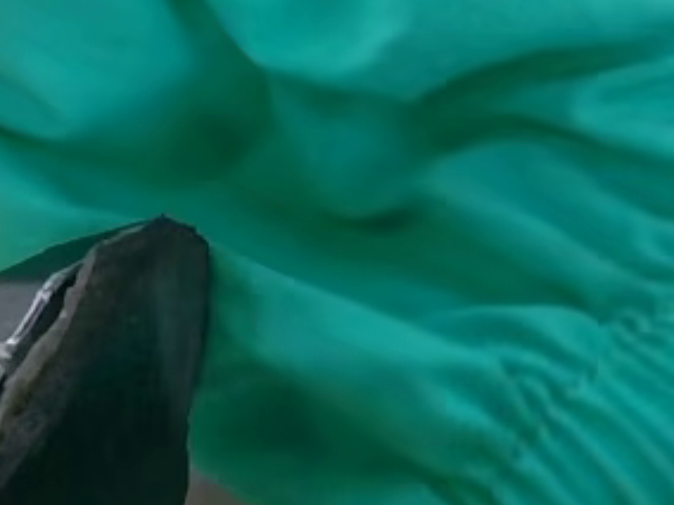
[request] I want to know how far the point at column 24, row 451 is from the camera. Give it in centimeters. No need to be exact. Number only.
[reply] 7
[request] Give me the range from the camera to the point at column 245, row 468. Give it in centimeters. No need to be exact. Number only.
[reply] 10
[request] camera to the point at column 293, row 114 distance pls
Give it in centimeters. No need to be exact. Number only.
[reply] 10
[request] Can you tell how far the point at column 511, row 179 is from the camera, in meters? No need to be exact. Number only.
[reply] 0.10
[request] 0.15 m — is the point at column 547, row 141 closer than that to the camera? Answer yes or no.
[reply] Yes.
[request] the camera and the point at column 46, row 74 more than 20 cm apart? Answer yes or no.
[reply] No.
